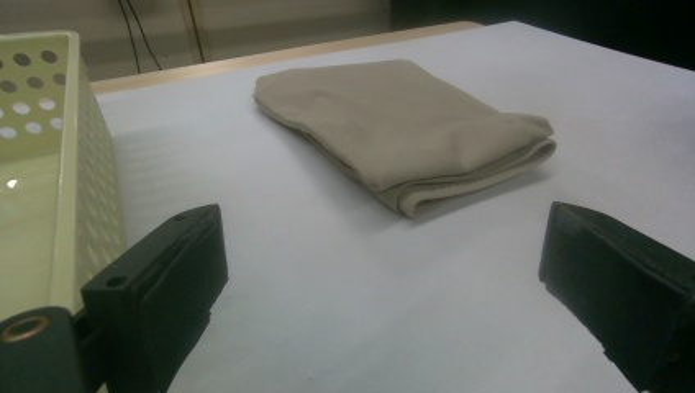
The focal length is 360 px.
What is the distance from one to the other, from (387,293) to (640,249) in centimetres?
12.7

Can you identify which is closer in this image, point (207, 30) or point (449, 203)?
point (449, 203)

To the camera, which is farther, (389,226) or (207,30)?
(207,30)

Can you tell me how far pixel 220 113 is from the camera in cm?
33.3

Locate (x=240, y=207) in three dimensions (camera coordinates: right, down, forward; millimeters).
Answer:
(-71, 7, 234)

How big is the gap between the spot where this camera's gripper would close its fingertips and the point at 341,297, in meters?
0.083

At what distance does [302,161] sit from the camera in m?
0.277

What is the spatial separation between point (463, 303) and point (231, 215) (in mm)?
148

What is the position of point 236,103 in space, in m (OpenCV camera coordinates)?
(-0.109, -0.091, 0.349)

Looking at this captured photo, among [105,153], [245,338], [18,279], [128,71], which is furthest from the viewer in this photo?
[128,71]

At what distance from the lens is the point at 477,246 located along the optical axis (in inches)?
8.36

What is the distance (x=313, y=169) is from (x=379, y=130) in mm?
63

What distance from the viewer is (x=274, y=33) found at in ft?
4.995

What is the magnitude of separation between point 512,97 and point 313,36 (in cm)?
144.2

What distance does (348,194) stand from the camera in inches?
9.75

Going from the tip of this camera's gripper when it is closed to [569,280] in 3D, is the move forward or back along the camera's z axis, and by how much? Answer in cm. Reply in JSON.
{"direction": "back", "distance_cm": 3.0}

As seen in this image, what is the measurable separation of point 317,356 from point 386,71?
0.309 m

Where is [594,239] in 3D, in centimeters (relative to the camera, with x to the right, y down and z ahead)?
(5.3, 0.9, 7.6)

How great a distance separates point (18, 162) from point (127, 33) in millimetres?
1176

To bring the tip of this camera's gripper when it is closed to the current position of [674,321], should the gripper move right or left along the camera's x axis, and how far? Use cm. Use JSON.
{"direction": "right", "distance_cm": 4.6}

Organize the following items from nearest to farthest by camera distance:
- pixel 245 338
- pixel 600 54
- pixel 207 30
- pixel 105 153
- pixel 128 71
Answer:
1. pixel 245 338
2. pixel 105 153
3. pixel 600 54
4. pixel 128 71
5. pixel 207 30

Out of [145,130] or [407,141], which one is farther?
[145,130]

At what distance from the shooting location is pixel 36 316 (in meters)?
0.057

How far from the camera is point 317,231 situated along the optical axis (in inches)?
8.58

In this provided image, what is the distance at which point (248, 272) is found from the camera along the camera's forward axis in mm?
193

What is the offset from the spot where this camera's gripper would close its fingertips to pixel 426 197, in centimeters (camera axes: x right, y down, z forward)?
(4.1, -0.7, 11.3)

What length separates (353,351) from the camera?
0.160m
